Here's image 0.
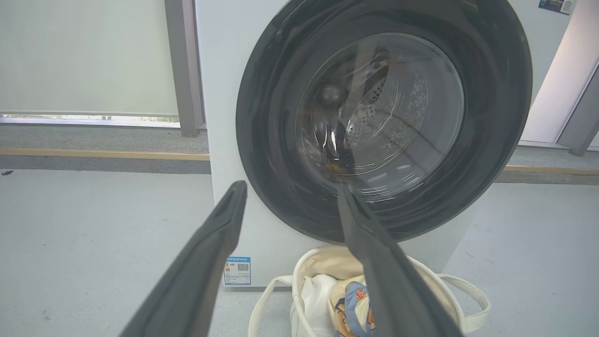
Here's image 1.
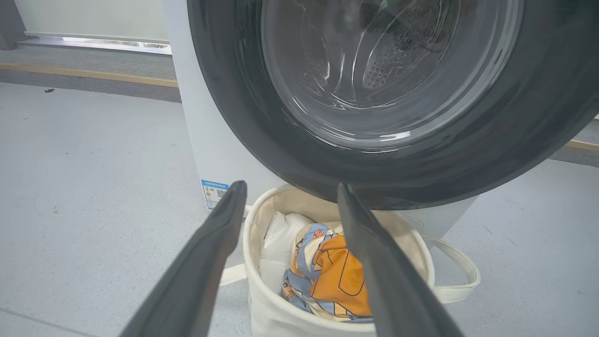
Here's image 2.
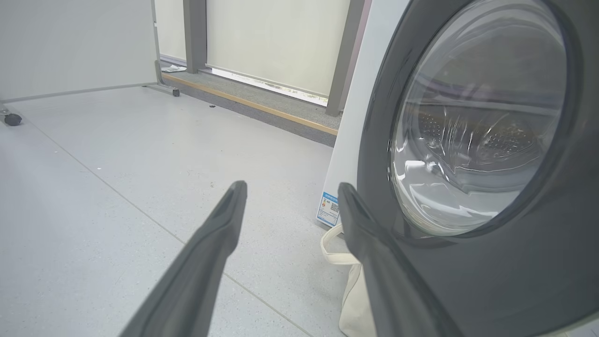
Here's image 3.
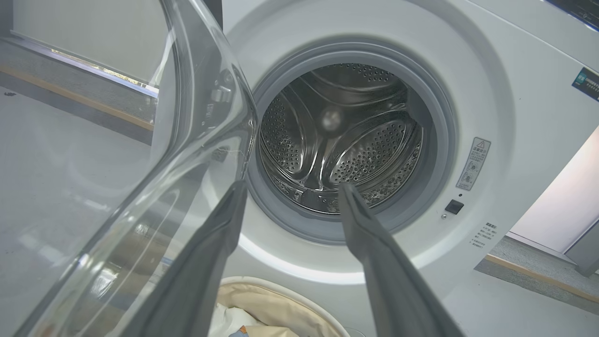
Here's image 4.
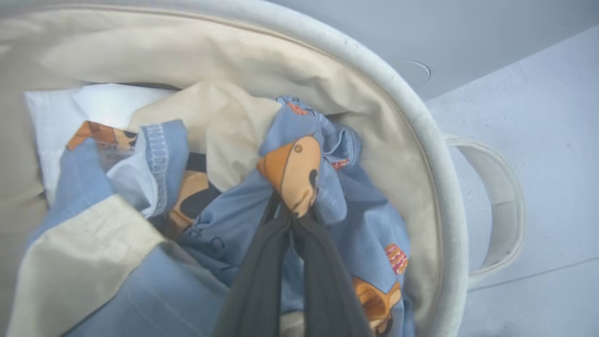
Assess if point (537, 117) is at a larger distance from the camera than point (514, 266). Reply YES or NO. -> YES
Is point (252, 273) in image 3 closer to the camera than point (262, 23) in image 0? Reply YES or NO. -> NO
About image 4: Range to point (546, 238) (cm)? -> 46.9 cm
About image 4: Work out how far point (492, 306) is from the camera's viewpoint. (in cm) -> 41.0 cm
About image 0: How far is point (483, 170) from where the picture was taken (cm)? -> 41.0 cm
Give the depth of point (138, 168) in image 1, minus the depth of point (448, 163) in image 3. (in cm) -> 43.3 cm
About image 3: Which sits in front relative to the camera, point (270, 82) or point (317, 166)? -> point (270, 82)
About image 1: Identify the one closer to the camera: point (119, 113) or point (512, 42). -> point (512, 42)
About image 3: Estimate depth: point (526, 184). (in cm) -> 32.1 cm
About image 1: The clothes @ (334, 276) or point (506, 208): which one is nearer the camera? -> the clothes @ (334, 276)
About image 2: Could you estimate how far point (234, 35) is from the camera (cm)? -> 168.1 cm
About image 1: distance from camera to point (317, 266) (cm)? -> 32.2 cm
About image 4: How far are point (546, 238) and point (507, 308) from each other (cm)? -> 18.6 cm
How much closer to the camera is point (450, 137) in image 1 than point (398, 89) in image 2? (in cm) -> 13.5 cm
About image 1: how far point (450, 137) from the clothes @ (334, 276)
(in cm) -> 26.4 cm
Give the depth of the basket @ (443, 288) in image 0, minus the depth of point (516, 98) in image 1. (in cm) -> 14.8 cm
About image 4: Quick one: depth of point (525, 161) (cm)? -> 48.0 cm
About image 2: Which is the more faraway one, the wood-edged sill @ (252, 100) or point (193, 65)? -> point (193, 65)
